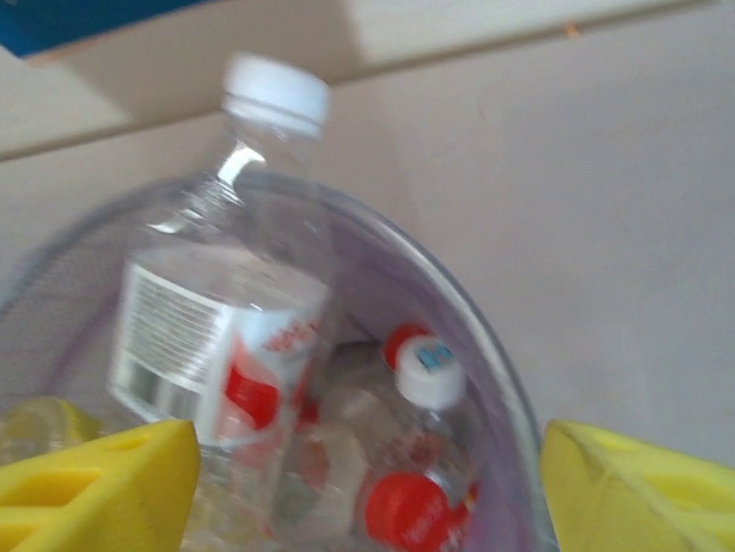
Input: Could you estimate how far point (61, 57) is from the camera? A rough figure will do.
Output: Looks like 54 centimetres.
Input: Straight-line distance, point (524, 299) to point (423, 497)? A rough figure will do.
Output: I'd say 28 centimetres.
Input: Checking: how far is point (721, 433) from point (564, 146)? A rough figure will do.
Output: Around 27 centimetres.
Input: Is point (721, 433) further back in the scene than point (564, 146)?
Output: no
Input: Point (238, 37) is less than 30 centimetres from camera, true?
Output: no
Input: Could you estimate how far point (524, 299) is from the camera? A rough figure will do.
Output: 42 centimetres or so.
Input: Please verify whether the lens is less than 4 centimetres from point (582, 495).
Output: no
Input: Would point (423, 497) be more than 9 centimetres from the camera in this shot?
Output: yes
